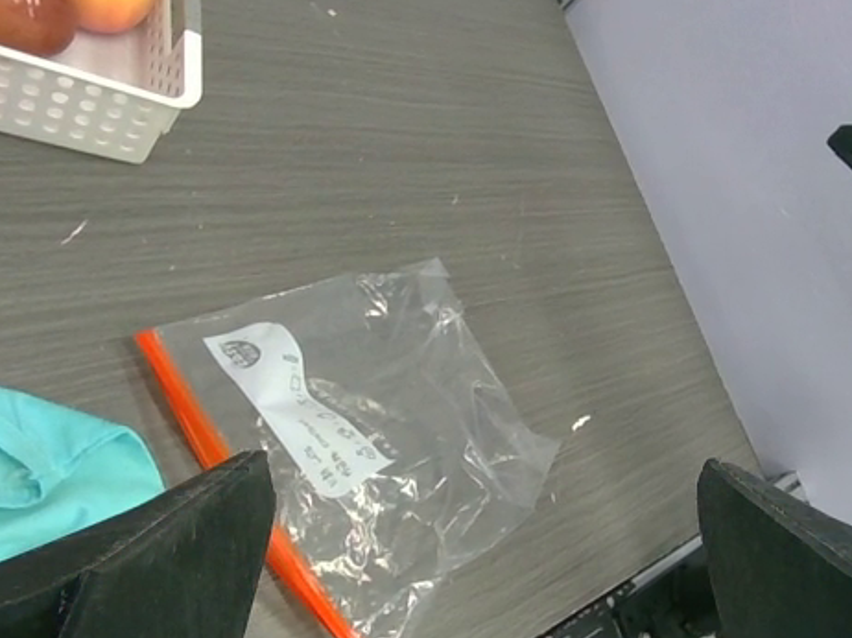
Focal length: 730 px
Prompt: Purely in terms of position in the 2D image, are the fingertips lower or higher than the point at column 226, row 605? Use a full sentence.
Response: The fingertips are higher in the 2D image.

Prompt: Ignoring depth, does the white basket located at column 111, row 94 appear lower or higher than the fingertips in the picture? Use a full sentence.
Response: The white basket located at column 111, row 94 is higher in the picture.

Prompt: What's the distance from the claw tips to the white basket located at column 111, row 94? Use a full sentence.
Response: The gap from the gripper tips to the white basket located at column 111, row 94 is around 40.6 cm.

